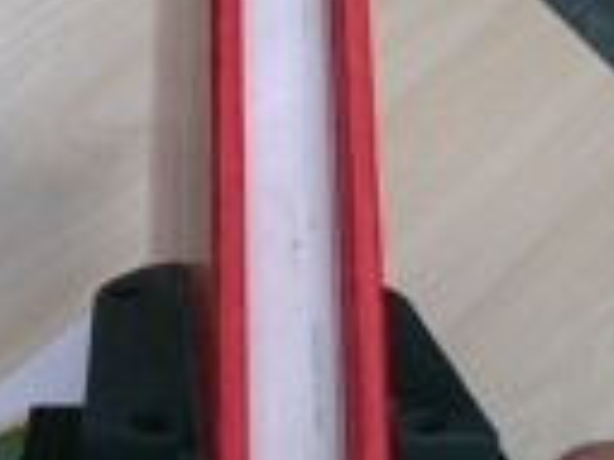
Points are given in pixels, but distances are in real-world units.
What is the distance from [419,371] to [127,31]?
1.108ft

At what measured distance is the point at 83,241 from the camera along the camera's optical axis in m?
0.366

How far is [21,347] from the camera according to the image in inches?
13.46

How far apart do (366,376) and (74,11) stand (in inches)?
13.71

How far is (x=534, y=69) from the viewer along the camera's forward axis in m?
0.474

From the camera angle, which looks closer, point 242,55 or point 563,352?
point 242,55

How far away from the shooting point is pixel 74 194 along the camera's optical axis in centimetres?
37.2

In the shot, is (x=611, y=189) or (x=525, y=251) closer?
(x=525, y=251)

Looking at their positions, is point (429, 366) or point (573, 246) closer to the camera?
point (429, 366)

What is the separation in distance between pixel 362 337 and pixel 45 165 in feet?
1.007

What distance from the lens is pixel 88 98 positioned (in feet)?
1.280

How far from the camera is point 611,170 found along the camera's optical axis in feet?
1.528

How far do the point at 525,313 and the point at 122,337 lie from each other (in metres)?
0.335

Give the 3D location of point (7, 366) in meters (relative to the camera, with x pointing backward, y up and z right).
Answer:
(-0.337, -0.046, -0.100)

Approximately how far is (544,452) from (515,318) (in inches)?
2.08

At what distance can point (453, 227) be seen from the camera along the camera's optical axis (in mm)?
425

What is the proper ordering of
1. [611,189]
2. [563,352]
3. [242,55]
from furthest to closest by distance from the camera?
[611,189] → [563,352] → [242,55]

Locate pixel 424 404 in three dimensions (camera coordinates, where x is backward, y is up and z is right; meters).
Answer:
(-0.088, -0.015, 0.010)

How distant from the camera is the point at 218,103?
89 millimetres

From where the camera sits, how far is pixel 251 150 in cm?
8.8

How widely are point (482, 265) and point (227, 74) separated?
1.120ft

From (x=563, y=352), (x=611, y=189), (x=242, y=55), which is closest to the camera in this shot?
(x=242, y=55)

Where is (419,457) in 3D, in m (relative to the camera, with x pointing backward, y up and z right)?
(-0.082, -0.018, 0.009)
